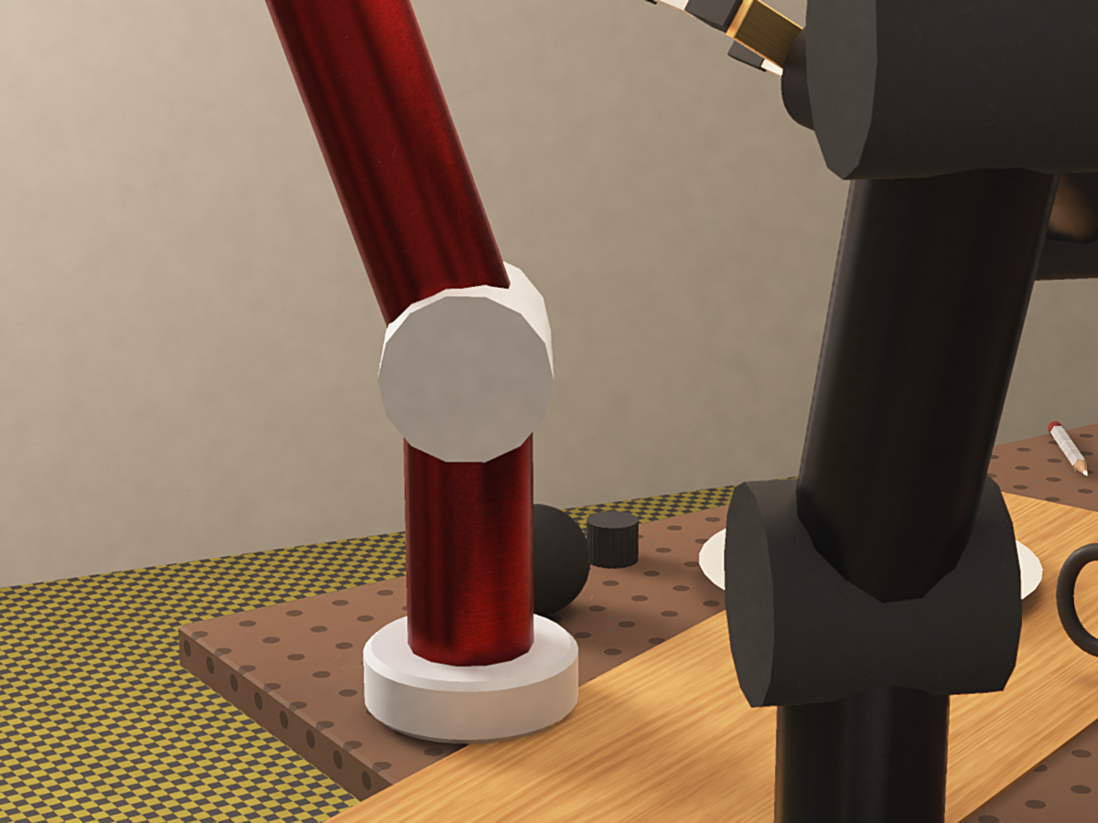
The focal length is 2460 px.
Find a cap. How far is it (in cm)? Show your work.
Pixel: (613, 539)
Opposite edges: (612, 511), (612, 568)
Apparent size = 568 − 511 = 57 px
Physical size ≈ 3.7 cm
Distance = focal length × physical size / apparent size = 2460 × 3.7 / 57 = 159.7 cm
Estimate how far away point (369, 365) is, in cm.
408.4
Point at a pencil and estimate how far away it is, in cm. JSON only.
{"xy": [1068, 447], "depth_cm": 175.8}
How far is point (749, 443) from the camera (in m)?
4.414
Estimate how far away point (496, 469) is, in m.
1.272
